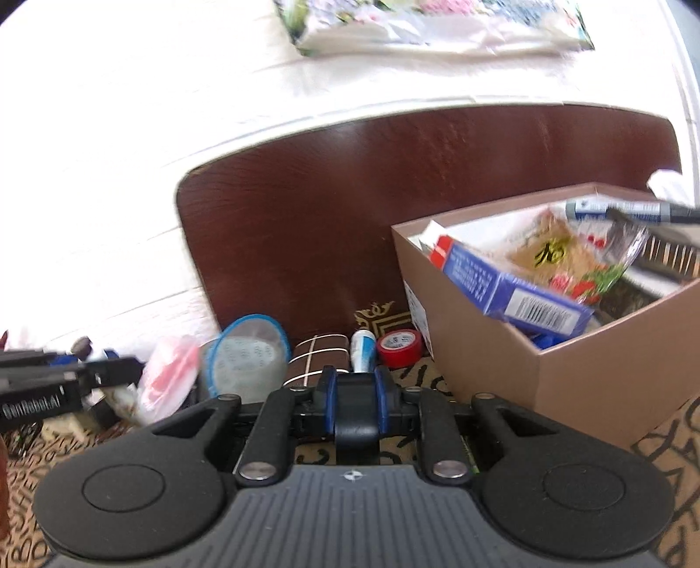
Question: Measured against the tape roll at pixel (399, 348), does the cardboard box at pixel (618, 379) sit left or right in the frame?
Answer: Right

Question: Looking at this image, is the tape roll at pixel (399, 348) too wide for a gripper whose fingers open to 2.2 cm? (Y/N)
Answer: Y

Question: Taking the tape roll at pixel (399, 348) as the reference, is the cardboard box at pixel (618, 379) closer or farther from the camera's point of view?
Answer: Closer

